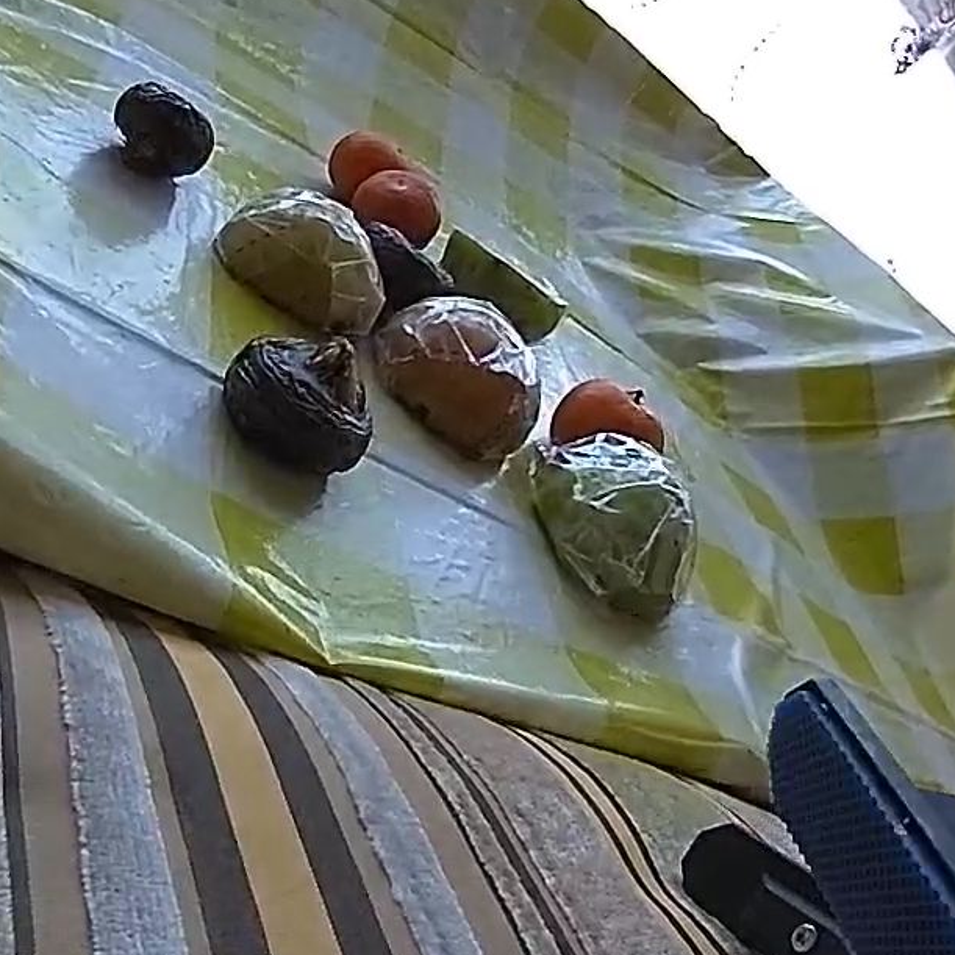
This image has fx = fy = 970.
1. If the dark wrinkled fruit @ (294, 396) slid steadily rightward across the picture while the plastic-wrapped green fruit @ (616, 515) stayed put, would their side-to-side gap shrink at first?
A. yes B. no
A. yes
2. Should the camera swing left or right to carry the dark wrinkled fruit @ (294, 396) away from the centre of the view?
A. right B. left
A. right
